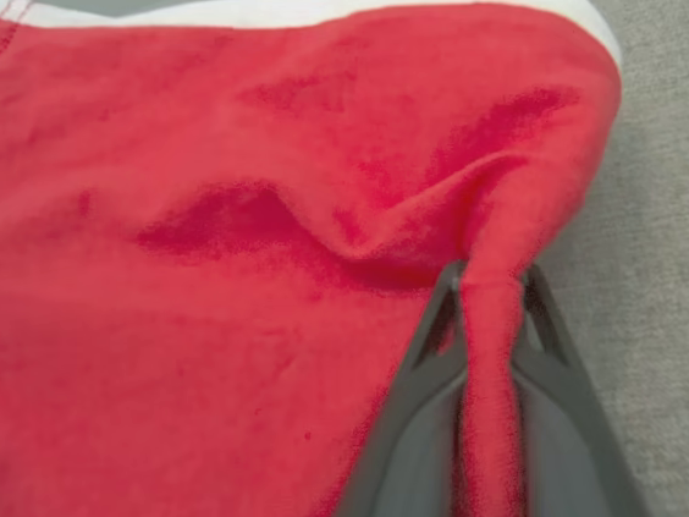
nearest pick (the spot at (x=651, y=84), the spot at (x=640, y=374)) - the spot at (x=640, y=374)
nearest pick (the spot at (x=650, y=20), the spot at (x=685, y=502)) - the spot at (x=685, y=502)
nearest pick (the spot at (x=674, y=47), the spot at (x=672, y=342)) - the spot at (x=672, y=342)
